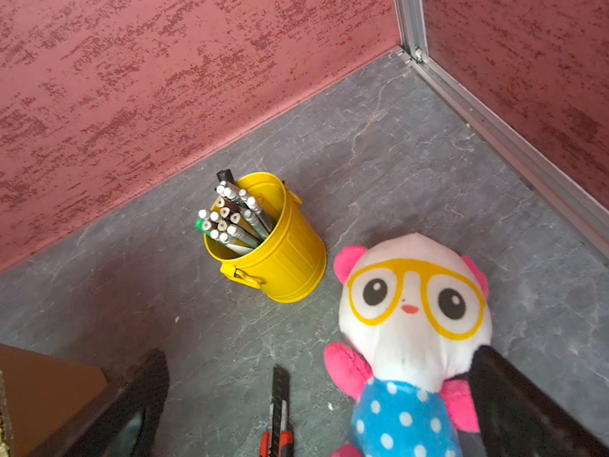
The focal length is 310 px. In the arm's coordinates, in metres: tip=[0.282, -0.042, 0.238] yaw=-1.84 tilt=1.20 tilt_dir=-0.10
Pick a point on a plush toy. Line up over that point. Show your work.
Plush toy: pixel (413, 315)
Where the gripper would land: (409, 422)
Error right in the picture: about 0.018 m
Error up in the picture: about 0.058 m
Picture right, in the arm's axes = (cos(yaw), sin(yaw)) = (cos(-1.84), sin(-1.84)) = (-0.266, -0.964)
Picture up, in the arm's axes = (-sin(yaw), cos(yaw)) = (0.964, -0.266)
Move = error right * picture right + error up * picture up = 0.018 * (-0.266, -0.964) + 0.058 * (0.964, -0.266) = (0.051, -0.033) m
Target = tip + move = (0.282, -0.042) + (0.051, -0.033) = (0.333, -0.075) m
Length of the move = sqrt(0.051^2 + (-0.033)^2) = 0.061 m
Lined up to begin with (within 0.02 m)? 0.061 >= 0.02, so no
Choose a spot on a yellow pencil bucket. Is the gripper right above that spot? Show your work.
Yellow pencil bucket: pixel (283, 268)
Where the gripper would land: (409, 422)
Error right in the picture: about -0.098 m
Error up in the picture: about 0.122 m
Picture right, in the arm's axes = (cos(yaw), sin(yaw)) = (cos(-1.84), sin(-1.84)) = (-0.266, -0.964)
Picture up, in the arm's axes = (-sin(yaw), cos(yaw)) = (0.964, -0.266)
Move = error right * picture right + error up * picture up = -0.098 * (-0.266, -0.964) + 0.122 * (0.964, -0.266) = (0.144, 0.062) m
Target = tip + move = (0.282, -0.042) + (0.144, 0.062) = (0.426, 0.020) m
Length of the move = sqrt(0.144^2 + 0.062^2) = 0.157 m
Lined up (within 0.02 m)? 0.157 >= 0.02, so no
